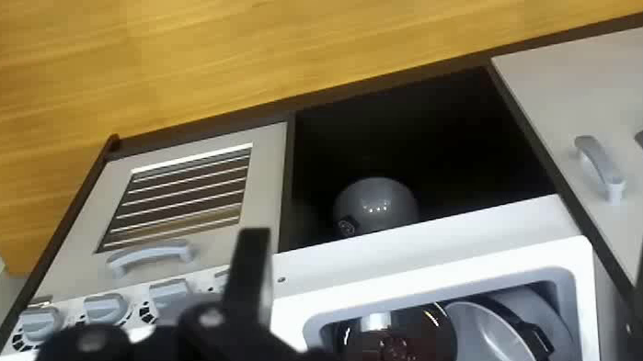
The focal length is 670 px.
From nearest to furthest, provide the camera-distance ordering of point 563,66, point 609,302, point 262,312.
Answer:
1. point 262,312
2. point 609,302
3. point 563,66

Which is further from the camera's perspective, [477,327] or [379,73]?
[379,73]

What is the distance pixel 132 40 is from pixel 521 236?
2.253 ft

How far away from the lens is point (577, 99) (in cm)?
82.1

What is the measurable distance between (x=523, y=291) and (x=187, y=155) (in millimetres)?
566

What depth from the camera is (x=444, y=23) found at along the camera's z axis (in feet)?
3.36

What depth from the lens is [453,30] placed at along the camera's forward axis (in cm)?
102.9

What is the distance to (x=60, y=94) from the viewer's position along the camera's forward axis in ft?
3.58

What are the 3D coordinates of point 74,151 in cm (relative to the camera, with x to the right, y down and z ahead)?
(-41.5, -5.0, 114.0)

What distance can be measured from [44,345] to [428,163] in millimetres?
972

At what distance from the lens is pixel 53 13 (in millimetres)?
1022

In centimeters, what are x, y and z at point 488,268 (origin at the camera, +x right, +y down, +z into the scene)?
(15.2, 8.0, 61.2)

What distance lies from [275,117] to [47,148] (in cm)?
40.1

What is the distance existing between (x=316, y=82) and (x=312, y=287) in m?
0.50

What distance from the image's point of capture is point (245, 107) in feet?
3.60

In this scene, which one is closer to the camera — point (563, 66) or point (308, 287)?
point (308, 287)

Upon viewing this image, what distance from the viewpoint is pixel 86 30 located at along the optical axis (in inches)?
40.82

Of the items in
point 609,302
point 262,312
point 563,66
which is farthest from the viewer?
point 563,66

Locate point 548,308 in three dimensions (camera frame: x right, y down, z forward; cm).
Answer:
(20.9, 11.7, 61.9)

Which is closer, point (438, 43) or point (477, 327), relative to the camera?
point (477, 327)

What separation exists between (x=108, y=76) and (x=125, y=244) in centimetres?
35.4

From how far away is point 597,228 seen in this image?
23.77 inches

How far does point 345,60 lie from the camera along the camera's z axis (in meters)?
1.05
